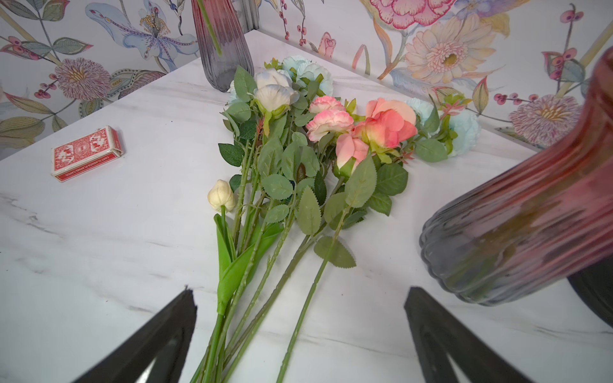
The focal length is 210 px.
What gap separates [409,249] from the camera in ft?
0.897

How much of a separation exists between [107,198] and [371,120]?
40.1cm

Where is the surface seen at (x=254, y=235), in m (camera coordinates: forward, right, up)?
(0.270, -0.057, -0.061)

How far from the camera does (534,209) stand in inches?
5.98

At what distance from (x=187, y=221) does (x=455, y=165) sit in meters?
0.417

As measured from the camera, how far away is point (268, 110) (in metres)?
0.323

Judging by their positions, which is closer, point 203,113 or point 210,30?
point 210,30

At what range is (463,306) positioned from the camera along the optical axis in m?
0.238

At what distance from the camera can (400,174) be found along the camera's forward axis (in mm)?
296

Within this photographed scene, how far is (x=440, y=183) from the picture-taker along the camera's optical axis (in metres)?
0.324

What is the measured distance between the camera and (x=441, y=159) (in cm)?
29.2

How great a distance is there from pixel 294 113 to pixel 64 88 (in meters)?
0.500

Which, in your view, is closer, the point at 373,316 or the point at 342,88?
the point at 373,316

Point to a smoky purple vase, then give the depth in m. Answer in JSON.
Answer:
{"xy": [220, 46], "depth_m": 0.395}

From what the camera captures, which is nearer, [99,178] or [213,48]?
[99,178]

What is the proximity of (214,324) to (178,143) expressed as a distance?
372 millimetres

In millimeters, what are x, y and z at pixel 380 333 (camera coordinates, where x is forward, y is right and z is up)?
(229, 87, -149)

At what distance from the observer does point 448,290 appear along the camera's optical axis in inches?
9.27
